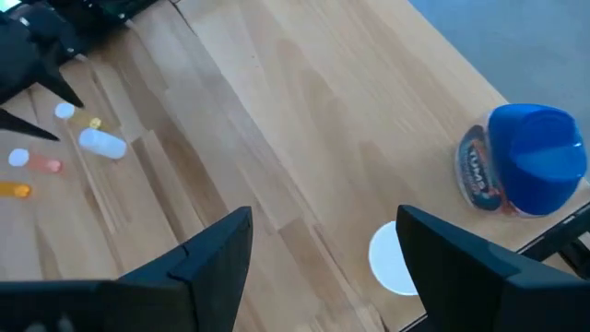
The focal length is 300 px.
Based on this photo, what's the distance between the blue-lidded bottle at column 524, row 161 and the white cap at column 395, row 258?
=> Straight line: 9.2 centimetres.
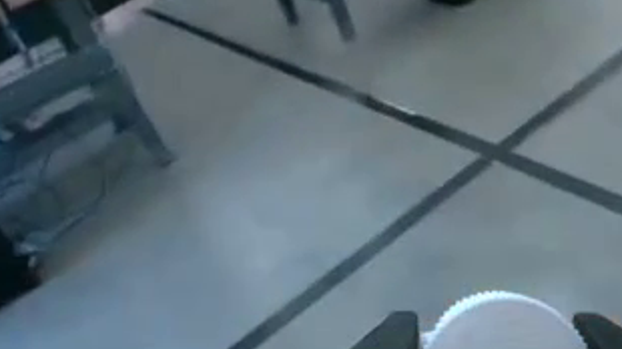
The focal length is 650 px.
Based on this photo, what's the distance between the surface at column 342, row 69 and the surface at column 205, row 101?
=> Straight line: 73.8 centimetres.
